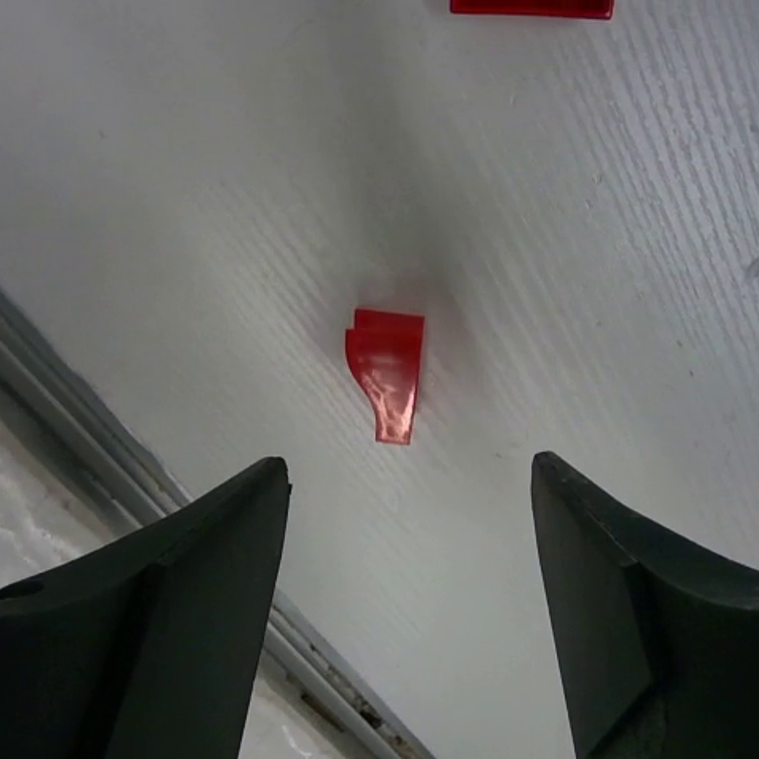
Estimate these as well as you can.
After a horizontal flip of this frame, like a selfie preview, where would the metal rail near (64, 400) appear: left or right?
[1] left
[2] right
-> 2
Suppose the metal rail near (64, 400) and the small red wedge near (389, 369) trade spots. Would the metal rail near (64, 400) then be the one farther right in the image?
[1] no
[2] yes
-> 2
